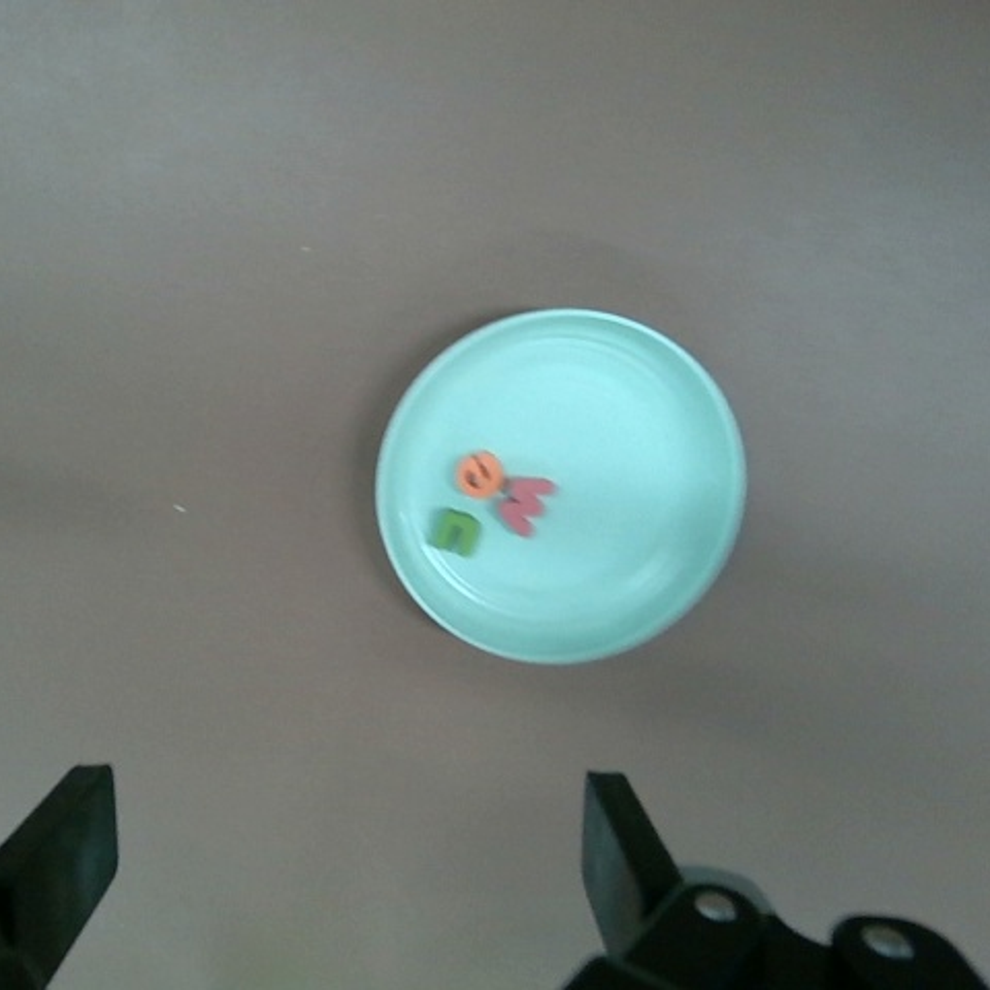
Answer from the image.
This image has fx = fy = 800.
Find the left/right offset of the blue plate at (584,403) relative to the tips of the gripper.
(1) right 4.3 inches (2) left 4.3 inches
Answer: 1
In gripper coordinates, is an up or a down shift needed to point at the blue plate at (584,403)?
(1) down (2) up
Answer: 2
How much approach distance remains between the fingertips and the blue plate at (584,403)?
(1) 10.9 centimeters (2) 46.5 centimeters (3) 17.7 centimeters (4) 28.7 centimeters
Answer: 4
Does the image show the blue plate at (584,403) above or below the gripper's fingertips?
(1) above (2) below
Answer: 1
